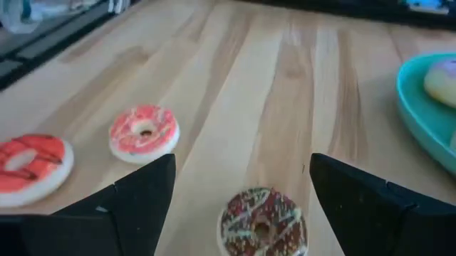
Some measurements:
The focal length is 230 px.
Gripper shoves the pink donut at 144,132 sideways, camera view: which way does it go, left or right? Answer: Left.
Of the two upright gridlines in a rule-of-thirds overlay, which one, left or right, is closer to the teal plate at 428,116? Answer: Right.
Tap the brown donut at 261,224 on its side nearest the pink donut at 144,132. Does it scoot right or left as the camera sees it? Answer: Right.
